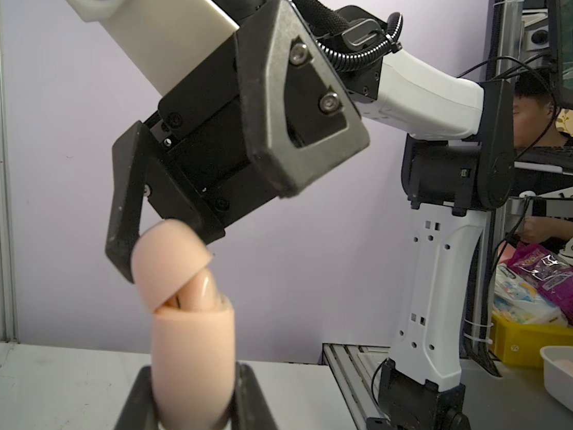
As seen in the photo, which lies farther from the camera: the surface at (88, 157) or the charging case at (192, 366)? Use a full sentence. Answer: Measured from the camera, the farther of the surface at (88, 157) and the charging case at (192, 366) is the surface at (88, 157).
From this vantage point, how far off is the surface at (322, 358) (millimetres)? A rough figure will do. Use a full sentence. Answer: The estimated depth of the surface at (322, 358) from the camera is 818 mm.
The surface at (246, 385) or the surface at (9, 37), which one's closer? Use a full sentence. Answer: Of the surface at (246, 385) and the surface at (9, 37), the one nearer the lens is the surface at (246, 385).
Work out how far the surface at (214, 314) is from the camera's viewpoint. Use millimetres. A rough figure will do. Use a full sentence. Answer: The camera is separated from the surface at (214, 314) by 82 mm.
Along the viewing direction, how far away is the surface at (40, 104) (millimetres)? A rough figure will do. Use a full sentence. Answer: From the look of it, the surface at (40, 104) is 637 mm from the camera.
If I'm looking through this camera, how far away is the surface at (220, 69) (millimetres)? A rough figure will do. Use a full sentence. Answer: The surface at (220, 69) sits 148 mm from the camera.
